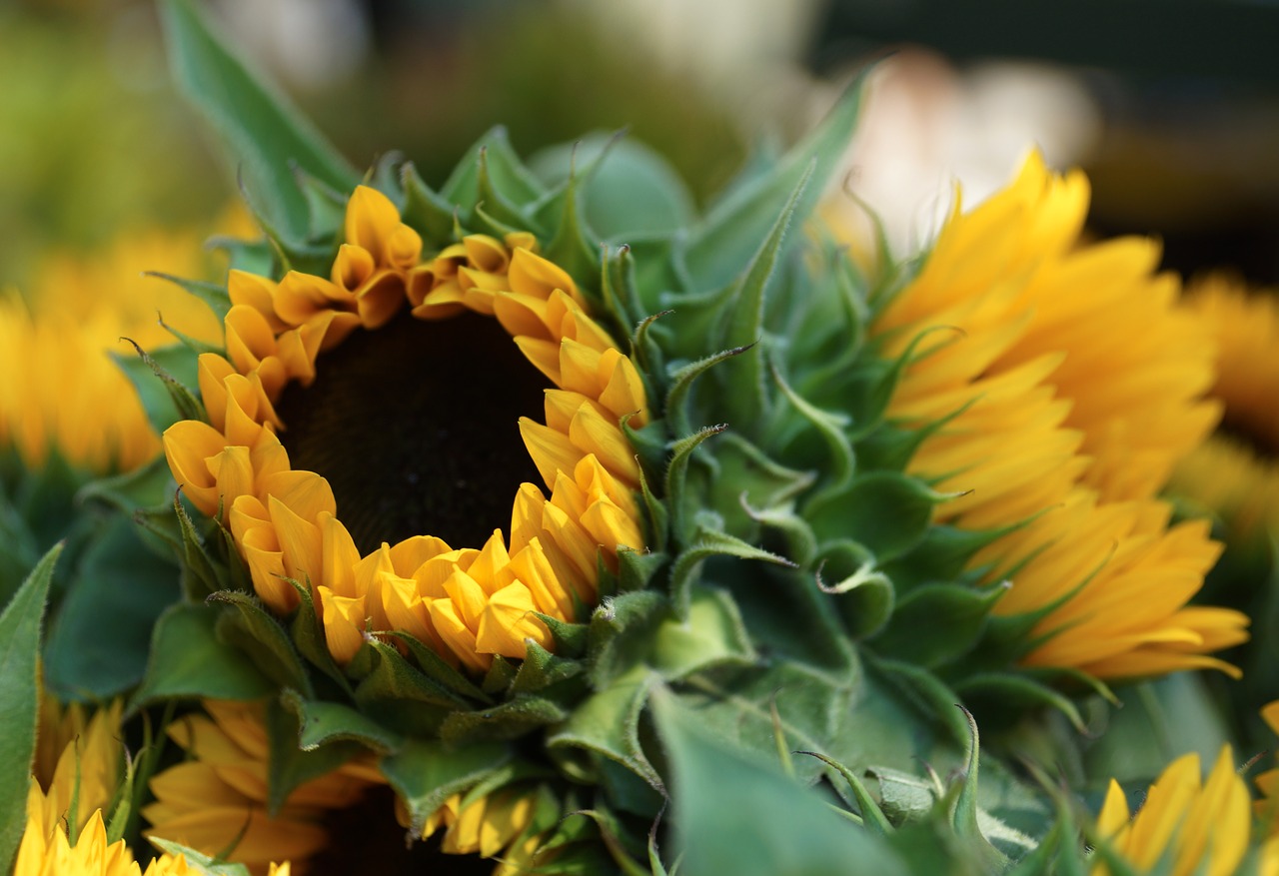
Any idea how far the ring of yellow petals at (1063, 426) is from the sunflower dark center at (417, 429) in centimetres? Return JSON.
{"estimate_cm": 15.8}
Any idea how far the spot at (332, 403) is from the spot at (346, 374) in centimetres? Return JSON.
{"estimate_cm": 0.8}
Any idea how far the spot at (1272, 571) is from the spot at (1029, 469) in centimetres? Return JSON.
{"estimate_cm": 10.4}
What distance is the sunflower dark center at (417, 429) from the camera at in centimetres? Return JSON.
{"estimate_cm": 45.2}
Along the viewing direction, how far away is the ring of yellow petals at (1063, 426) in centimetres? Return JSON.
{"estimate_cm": 48.4}
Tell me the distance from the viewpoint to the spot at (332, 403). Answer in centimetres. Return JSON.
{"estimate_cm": 44.9}
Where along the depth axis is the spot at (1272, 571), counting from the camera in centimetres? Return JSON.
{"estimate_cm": 51.5}
